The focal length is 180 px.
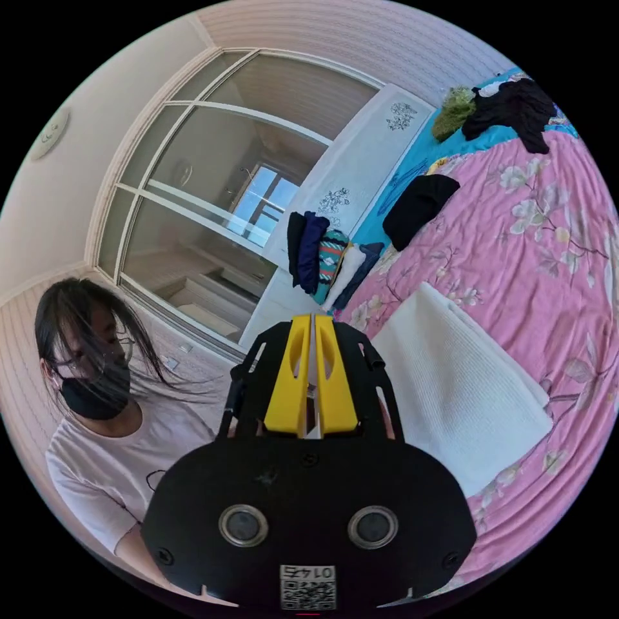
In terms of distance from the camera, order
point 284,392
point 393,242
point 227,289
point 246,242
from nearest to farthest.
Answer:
point 284,392 < point 393,242 < point 246,242 < point 227,289

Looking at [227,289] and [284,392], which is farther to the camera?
[227,289]

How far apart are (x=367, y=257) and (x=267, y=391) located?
2.448ft

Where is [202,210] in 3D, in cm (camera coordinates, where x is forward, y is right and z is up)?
(112.2, -85.6, 83.4)

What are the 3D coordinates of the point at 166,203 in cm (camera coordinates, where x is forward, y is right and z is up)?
(102.5, -119.8, 93.8)

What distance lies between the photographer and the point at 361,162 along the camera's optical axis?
883 millimetres

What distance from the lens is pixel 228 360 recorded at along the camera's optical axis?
153.5cm

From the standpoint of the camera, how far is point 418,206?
0.43 meters

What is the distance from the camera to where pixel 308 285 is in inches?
30.35

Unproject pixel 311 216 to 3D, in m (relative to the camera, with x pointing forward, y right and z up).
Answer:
(0.660, 0.002, 0.403)

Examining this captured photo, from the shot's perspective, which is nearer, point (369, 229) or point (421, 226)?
point (421, 226)

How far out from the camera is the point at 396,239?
0.55m

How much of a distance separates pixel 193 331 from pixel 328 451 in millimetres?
1793

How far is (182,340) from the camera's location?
55.31 inches

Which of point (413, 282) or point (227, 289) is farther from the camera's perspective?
point (227, 289)

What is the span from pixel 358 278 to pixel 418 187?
1.419ft

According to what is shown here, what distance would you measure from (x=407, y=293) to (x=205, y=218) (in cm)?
142.5

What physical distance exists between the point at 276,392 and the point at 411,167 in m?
1.28

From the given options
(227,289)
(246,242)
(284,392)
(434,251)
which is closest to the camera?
(284,392)

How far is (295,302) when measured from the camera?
1479 mm

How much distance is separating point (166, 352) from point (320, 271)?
1567 mm

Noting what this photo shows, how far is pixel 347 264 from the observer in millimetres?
728

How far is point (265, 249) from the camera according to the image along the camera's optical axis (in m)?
1.16
